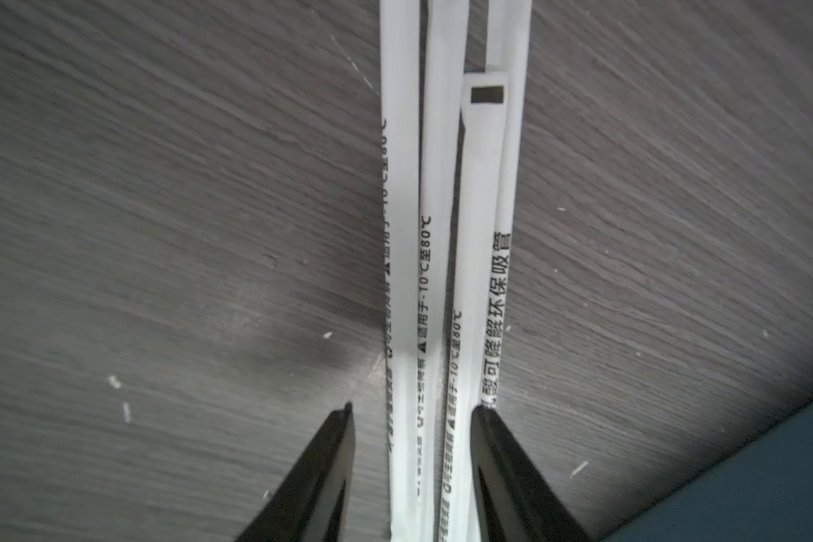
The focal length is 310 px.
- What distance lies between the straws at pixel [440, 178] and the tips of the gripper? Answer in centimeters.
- 7.4 cm
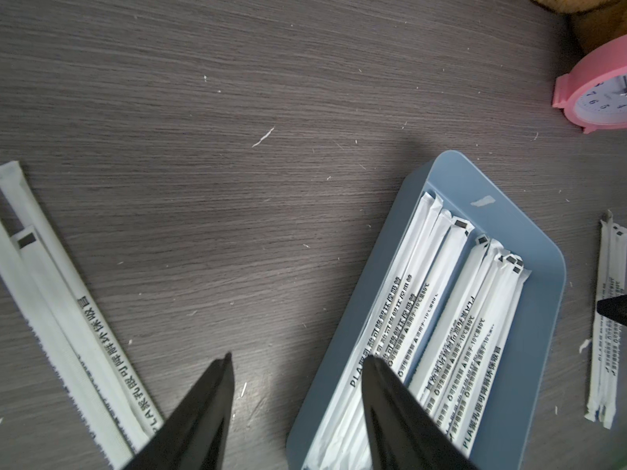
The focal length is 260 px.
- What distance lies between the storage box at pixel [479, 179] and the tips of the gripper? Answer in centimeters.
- 21.9 cm
